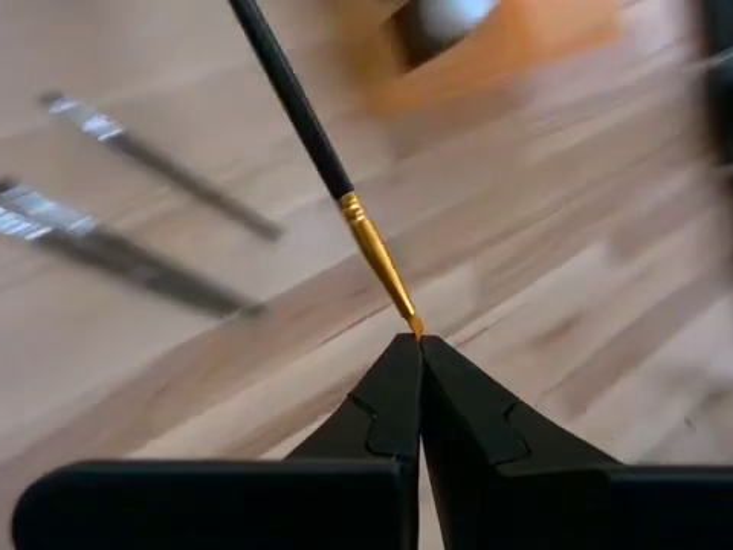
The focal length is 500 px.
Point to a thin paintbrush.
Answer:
(313, 139)

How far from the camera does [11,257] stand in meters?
0.249

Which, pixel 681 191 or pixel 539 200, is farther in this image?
pixel 681 191

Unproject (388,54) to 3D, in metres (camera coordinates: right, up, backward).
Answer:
(0.013, 0.126, -0.284)

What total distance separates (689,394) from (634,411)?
0.282ft

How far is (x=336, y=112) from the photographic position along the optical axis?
32.0 centimetres

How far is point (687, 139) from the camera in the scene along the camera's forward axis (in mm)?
481

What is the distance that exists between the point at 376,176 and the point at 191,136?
119mm

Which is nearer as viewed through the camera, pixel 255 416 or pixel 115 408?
pixel 115 408

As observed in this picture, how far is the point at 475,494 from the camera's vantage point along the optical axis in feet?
0.205

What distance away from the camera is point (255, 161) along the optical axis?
0.300m

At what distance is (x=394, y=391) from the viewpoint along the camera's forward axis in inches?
3.01

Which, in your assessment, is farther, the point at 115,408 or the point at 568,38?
the point at 568,38

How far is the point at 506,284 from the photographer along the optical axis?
0.390m

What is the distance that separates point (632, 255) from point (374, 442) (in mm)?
465

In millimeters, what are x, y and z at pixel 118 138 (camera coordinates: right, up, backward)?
(-134, 74, -267)

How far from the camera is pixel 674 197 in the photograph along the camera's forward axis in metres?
0.477

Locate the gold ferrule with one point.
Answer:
(400, 307)

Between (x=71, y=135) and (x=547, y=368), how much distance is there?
0.377 meters
